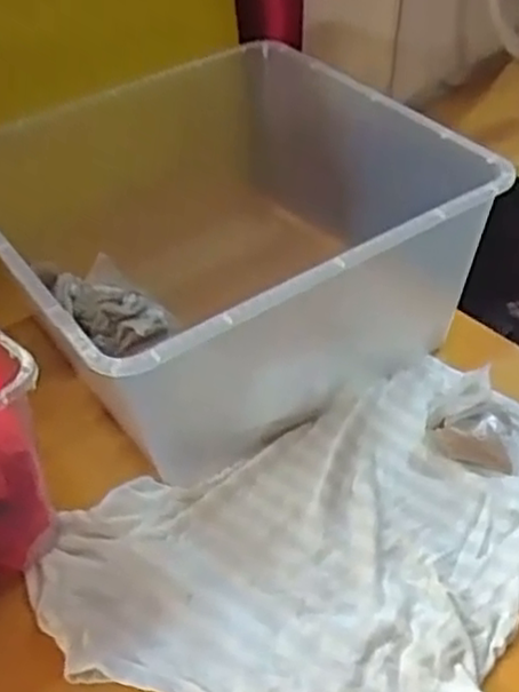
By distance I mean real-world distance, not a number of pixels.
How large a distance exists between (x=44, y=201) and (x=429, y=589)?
16.85 inches

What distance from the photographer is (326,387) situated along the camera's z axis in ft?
1.800

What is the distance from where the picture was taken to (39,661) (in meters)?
0.445

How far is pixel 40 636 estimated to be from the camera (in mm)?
455

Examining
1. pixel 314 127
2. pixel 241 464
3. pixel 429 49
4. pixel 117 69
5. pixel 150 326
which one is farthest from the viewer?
pixel 117 69

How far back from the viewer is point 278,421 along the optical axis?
1.761ft

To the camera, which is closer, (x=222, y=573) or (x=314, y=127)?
(x=222, y=573)

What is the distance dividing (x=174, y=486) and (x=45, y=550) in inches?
3.50

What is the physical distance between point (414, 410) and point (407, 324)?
0.211 feet

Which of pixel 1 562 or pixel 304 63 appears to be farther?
pixel 304 63

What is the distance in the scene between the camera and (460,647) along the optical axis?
41.2 cm

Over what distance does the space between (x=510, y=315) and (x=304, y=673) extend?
0.932 meters

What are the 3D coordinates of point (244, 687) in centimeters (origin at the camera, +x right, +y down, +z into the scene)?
(-0.9, 18.4, 41.1)

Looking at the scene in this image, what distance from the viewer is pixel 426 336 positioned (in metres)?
0.595

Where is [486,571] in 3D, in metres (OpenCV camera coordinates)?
(0.135, 0.133, 0.451)

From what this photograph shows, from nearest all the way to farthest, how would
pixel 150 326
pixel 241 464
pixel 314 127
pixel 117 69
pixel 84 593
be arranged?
1. pixel 84 593
2. pixel 241 464
3. pixel 150 326
4. pixel 314 127
5. pixel 117 69

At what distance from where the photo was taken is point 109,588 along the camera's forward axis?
18.38 inches

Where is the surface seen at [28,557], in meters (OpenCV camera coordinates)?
(-0.143, 0.132, 0.489)

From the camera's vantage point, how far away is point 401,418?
560 millimetres

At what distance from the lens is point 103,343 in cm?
63.6

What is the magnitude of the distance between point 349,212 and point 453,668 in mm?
433

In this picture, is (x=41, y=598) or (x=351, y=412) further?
(x=351, y=412)

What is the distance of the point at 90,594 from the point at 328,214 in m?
0.433
